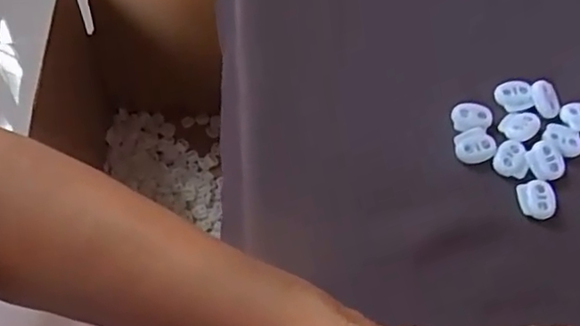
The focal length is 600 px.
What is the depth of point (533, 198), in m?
0.322
